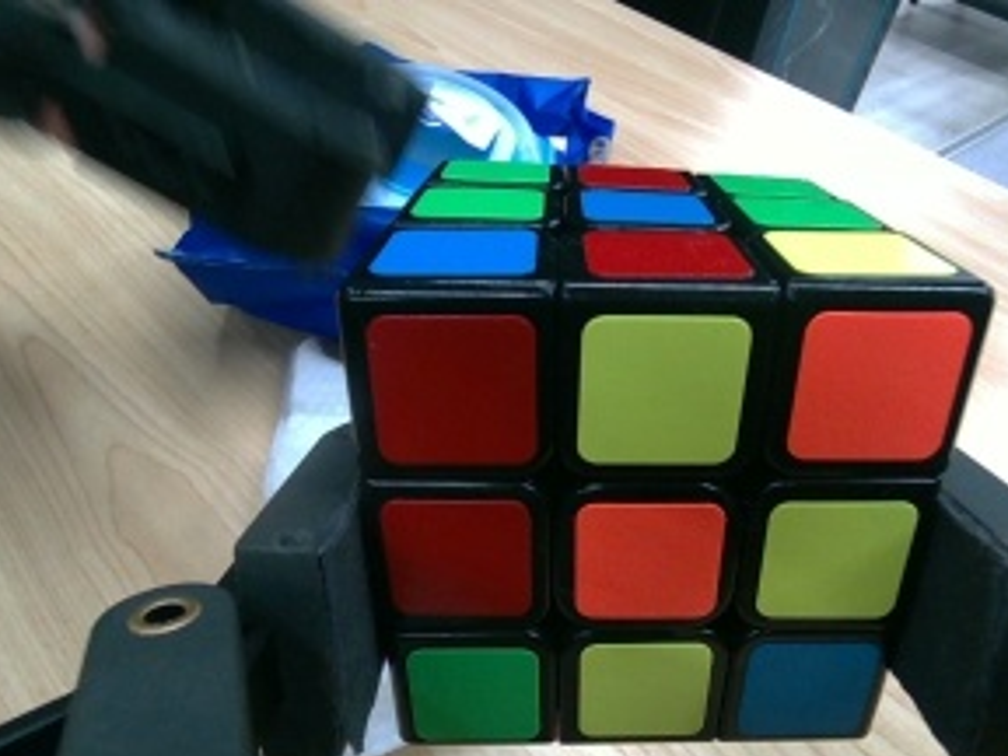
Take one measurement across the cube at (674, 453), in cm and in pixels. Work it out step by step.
True size ≈ 5.7 cm
Endpoints: (362, 453), (946, 453)
Size in the image = 946 − 362 = 584 px
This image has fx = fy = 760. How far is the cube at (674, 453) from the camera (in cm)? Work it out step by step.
Depth = focal length × true size ÷ size in the image = 760 × 5.7 ÷ 584 = 7.4 cm
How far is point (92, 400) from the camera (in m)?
0.228
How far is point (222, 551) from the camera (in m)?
0.200
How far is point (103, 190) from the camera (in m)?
0.304
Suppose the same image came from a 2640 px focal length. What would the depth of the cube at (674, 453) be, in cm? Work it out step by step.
Depth = focal length × true size ÷ size in the image = 2640 × 5.7 ÷ 584 = 25.8 cm
